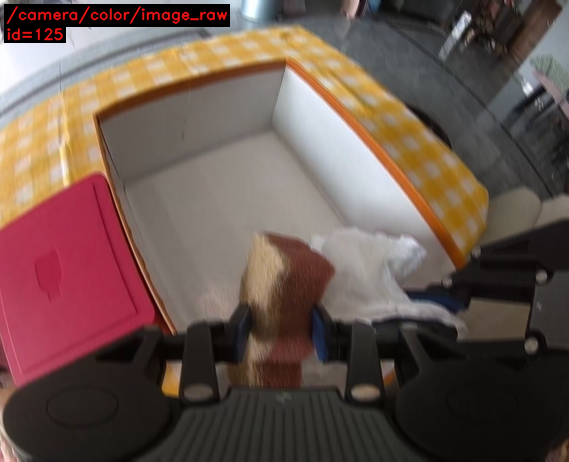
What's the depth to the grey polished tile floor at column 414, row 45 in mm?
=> 1684
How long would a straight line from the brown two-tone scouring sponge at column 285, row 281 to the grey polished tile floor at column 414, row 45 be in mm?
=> 2355
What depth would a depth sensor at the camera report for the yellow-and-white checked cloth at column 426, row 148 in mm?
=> 422
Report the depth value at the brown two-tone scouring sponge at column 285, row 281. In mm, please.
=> 129
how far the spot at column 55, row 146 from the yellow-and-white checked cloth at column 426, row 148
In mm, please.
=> 569
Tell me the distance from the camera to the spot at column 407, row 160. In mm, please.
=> 397
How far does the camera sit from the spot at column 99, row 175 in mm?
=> 164
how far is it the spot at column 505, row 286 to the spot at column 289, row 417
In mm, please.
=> 133
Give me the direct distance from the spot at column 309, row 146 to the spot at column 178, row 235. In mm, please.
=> 174
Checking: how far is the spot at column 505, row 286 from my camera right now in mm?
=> 116
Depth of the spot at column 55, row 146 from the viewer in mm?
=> 286
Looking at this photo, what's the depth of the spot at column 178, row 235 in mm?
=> 278
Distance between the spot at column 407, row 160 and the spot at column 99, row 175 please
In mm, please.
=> 396
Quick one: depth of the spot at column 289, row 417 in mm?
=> 52
